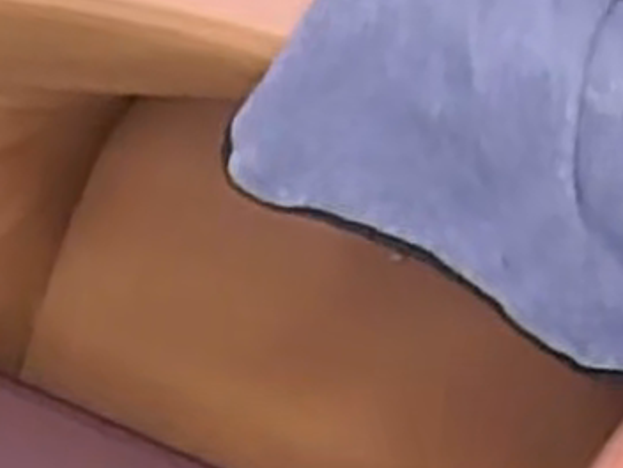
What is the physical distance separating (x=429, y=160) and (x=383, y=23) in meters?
0.064

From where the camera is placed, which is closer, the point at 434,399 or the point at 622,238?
the point at 622,238

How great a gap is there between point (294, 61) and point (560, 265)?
0.136 meters

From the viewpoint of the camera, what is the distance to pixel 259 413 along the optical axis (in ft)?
3.223

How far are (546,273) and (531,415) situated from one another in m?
0.409

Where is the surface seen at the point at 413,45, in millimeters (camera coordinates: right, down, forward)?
(40, -74, 554)

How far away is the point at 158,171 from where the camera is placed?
977 millimetres

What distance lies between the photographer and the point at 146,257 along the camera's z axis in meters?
0.982

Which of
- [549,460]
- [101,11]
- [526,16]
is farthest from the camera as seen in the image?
[549,460]

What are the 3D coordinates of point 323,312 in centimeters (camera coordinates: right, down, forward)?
(0.8, 5.5, 98.4)

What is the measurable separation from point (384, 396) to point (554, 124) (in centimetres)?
47.0

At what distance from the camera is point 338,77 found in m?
0.567

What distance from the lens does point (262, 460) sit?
97.7 centimetres

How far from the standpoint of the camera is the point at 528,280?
58.1cm

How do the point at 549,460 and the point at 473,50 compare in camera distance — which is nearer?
the point at 473,50

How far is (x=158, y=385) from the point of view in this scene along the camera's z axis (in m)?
0.980

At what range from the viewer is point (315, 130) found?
59.0 centimetres

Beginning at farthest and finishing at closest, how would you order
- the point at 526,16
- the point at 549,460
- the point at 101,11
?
the point at 549,460 → the point at 101,11 → the point at 526,16

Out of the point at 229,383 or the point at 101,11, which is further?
the point at 229,383

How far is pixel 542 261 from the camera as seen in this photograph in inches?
22.45

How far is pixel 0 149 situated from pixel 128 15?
0.278 metres

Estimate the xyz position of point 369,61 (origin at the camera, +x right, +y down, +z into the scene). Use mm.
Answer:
(23, -69, 559)

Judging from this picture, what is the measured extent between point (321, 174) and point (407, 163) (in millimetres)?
40
